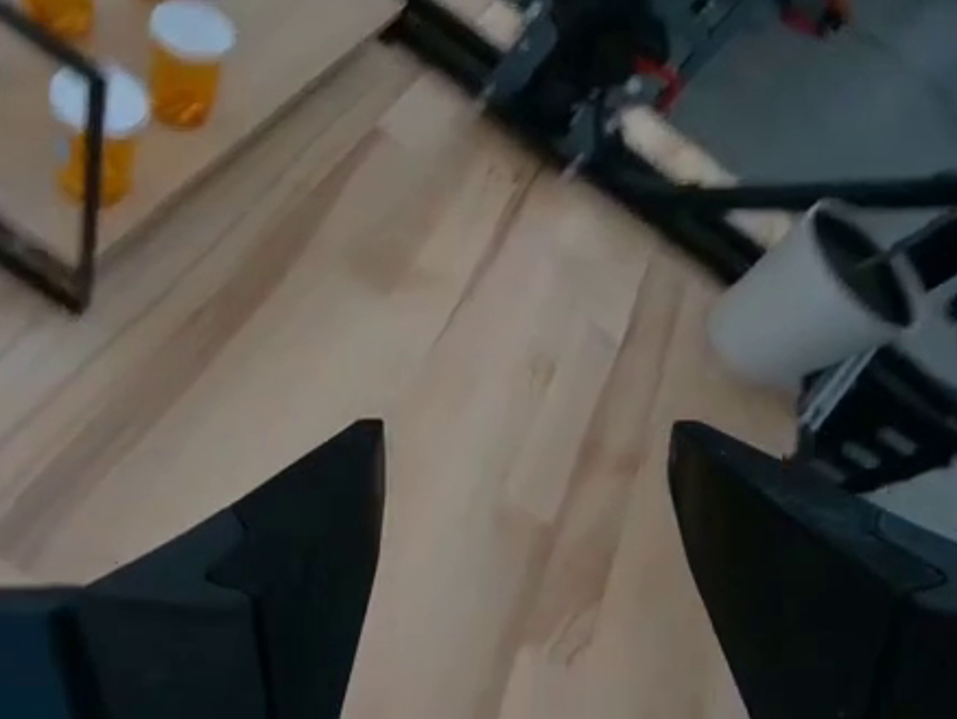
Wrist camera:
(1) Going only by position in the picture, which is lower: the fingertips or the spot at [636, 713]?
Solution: the spot at [636, 713]
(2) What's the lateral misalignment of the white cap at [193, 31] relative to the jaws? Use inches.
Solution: left: 6.8
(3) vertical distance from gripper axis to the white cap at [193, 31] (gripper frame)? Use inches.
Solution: up: 3.2
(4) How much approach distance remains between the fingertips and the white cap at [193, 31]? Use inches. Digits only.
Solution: 13.5
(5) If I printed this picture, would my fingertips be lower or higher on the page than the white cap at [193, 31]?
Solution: lower
